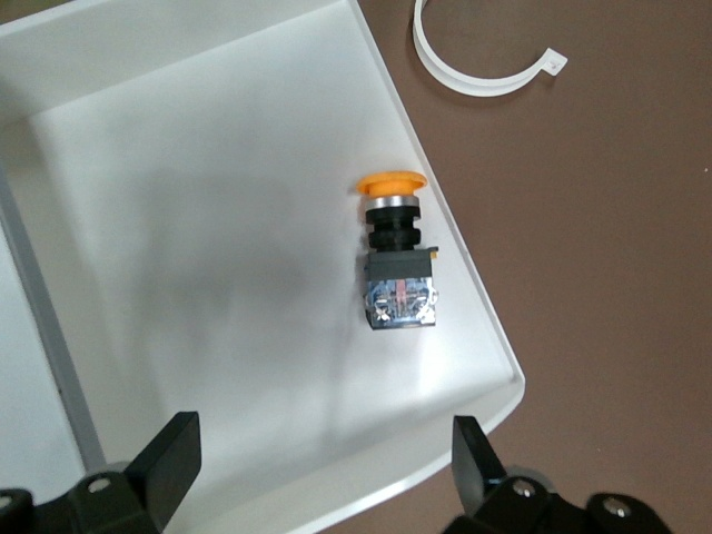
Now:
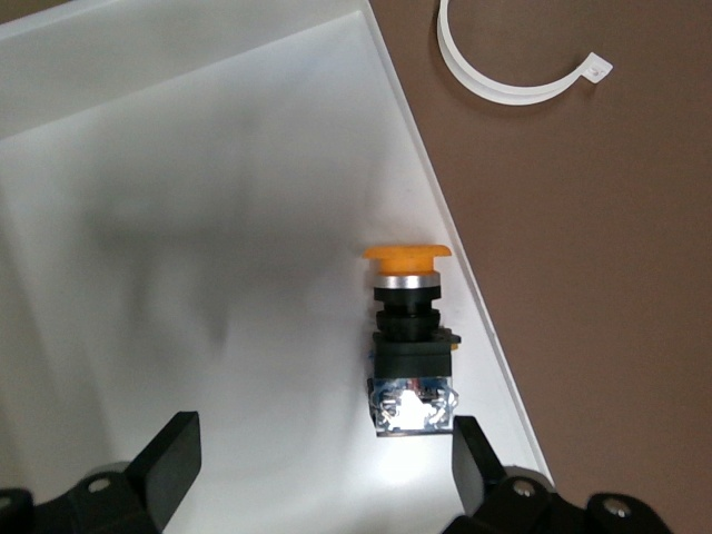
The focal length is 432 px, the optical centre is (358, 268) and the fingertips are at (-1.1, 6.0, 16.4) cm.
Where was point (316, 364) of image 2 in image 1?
[319, 285]
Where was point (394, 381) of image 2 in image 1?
[384, 282]
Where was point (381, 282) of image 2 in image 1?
[371, 204]
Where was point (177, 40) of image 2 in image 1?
[195, 21]
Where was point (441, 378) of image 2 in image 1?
[423, 279]
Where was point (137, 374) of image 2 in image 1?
[165, 300]
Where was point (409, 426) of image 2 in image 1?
[400, 320]
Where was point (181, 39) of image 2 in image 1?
[198, 20]
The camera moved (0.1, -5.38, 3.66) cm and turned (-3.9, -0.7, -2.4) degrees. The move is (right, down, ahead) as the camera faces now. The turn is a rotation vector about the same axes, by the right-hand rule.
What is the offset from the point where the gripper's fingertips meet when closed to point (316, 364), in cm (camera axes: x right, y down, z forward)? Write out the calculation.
Same point in image 1: (319, 285)
Lens distortion: small
Without the rotation = (319, 285) rotated by (3.9, 0.7, 2.4) degrees = (324, 254)
Shift in y = 254 − 364 = -110 px
Pixels from centre = 254 − 268 = -14 px
Depth = (focal length × move down − pixels from centre × move ahead) / shift = (432 × (-5.38) − (-14) × 3.66) / (-110) = (-2324.16 − (-51.24)) / (-110) = -2272.92 / (-110) = 20.7 cm
Right of the camera = (x − centre x) × depth / focal length = (316 − 358) × 20.7 / 432 = -2.0 cm
Down from the camera = (y − centre y) × depth / focal length = (364 − 268) × 20.7 / 432 = 4.6 cm
From the fingertips = (right, down, depth) − fingertips = (-2.0, 4.6, 20.7) − (-1.1, 6.0, 16.4) = (-0.9, -1.4, 4.3) cm
Between the fingers? no
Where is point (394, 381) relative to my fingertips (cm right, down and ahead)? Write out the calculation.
Same point in image 1: (384, 282)
Lens distortion: small
Without the rotation = (384, 282) rotated by (3.9, 0.7, 2.4) degrees = (389, 254)
Shift in y = 254 − 381 = -127 px
Pixels from centre = 254 − 268 = -14 px
Depth = (focal length × move down − pixels from centre × move ahead) / shift = (432 × (-5.38) − (-14) × 3.66) / (-127) = (-2324.16 − (-51.24)) / (-127) = -2272.92 / (-127) = 17.9 cm
Right of the camera = (x − centre x) × depth / focal length = (394 − 358) × 17.9 / 432 = 1.5 cm
Down from the camera = (y − centre y) × depth / focal length = (381 − 268) × 17.9 / 432 = 4.7 cm
From the fingertips = (right, down, depth) − fingertips = (1.5, 4.7, 17.9) − (-1.1, 6.0, 16.4) = (2.6, -1.3, 1.5) cm
Between the fingers? no
